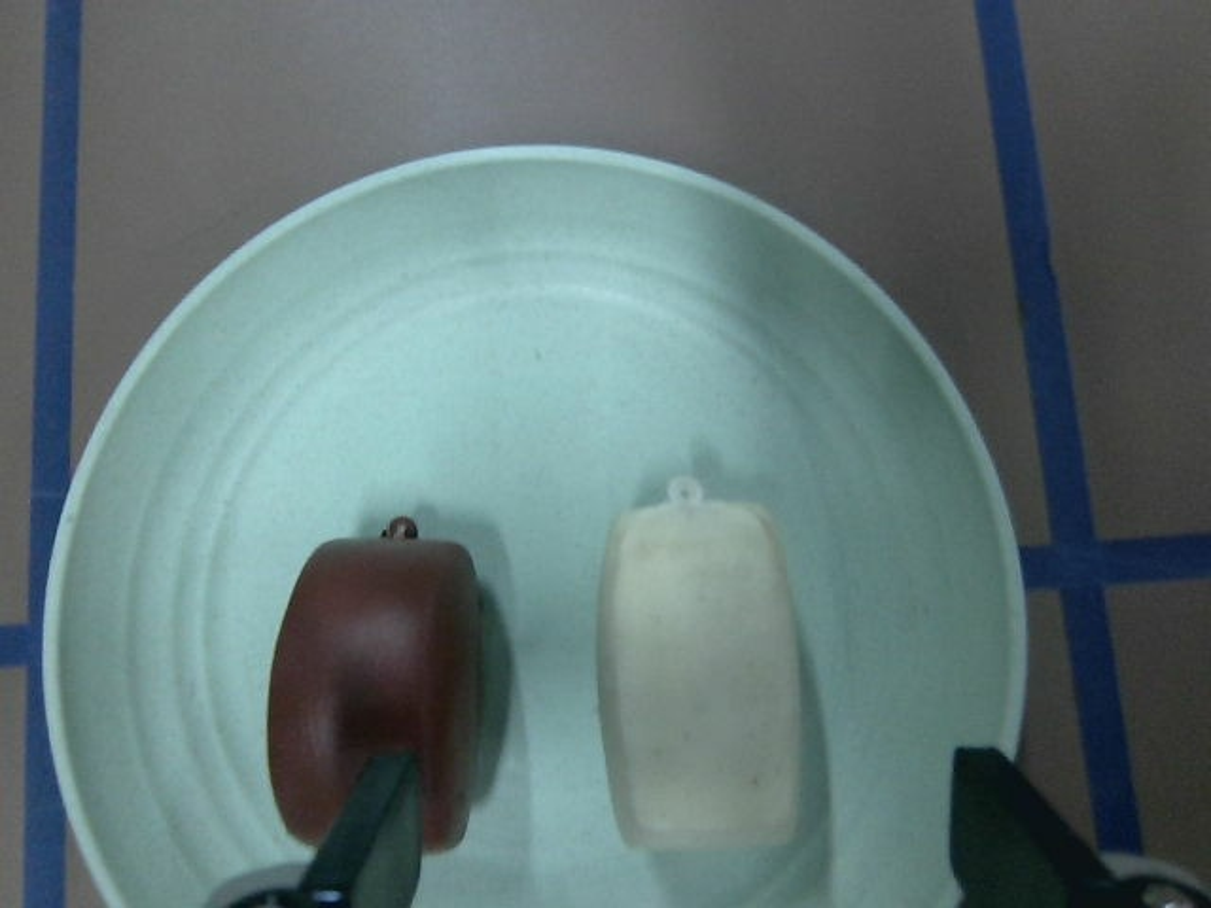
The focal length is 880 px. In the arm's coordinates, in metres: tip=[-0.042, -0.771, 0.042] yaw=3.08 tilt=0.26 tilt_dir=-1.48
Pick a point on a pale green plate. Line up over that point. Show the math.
Pale green plate: at (532, 322)
Going straight down, the gripper lands at: (678, 771)
Offset right in the picture ≈ -0.032 m
Offset up in the picture ≈ 0.095 m
Picture right, in the arm's axes = (cos(yaw), sin(yaw)) = (cos(3.08), sin(3.08)) = (-0.998, 0.062)
Picture up, in the arm's axes = (-sin(yaw), cos(yaw)) = (-0.062, -0.998)
Move = offset right · picture right + offset up · picture up = -0.032 · (-0.998, 0.062) + 0.095 · (-0.062, -0.998) = (0.026, -0.097) m
New position = tip + move = (-0.042, -0.771) + (0.026, -0.097) = (-0.016, -0.868) m
Distance to move = √(0.026² + (-0.097)²) = 0.100 m
Already lined up (within 0.02 m)? 0.100 ≥ 0.02, so no
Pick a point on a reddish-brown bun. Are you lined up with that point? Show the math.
Reddish-brown bun: at (381, 683)
Going straight down, the gripper lands at: (678, 771)
Offset right in the picture ≈ -0.055 m
Offset up in the picture ≈ 0.016 m
Picture right, in the arm's axes = (cos(yaw), sin(yaw)) = (cos(3.08), sin(3.08)) = (-0.998, 0.062)
Picture up, in the arm's axes = (-sin(yaw), cos(yaw)) = (-0.062, -0.998)
Move = offset right · picture right + offset up · picture up = -0.055 · (-0.998, 0.062) + 0.016 · (-0.062, -0.998) = (0.054, -0.019) m
New position = tip + move = (-0.042, -0.771) + (0.054, -0.019) = (0.012, -0.790) m
Distance to move = √(0.054² + (-0.019)²) = 0.057 m
Lined up (within 0.02 m)? 0.057 ≥ 0.02, so no
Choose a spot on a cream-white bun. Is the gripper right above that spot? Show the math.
Cream-white bun: at (701, 670)
Going straight down, the gripper lands at: (678, 771)
Offset right in the picture ≈ 0.004 m
Offset up in the picture ≈ 0.018 m
Picture right, in the arm's axes = (cos(yaw), sin(yaw)) = (cos(3.08), sin(3.08)) = (-0.998, 0.062)
Picture up, in the arm's axes = (-sin(yaw), cos(yaw)) = (-0.062, -0.998)
Move = offset right · picture right + offset up · picture up = 0.004 · (-0.998, 0.062) + 0.018 · (-0.062, -0.998) = (-0.005, -0.018) m
New position = tip + move = (-0.042, -0.771) + (-0.005, -0.018) = (-0.047, -0.789) m
Distance to move = √((-0.005)² + (-0.018)²) = 0.019 m
Lined up (within 0.02 m)? 0.019 < 0.02, so yes
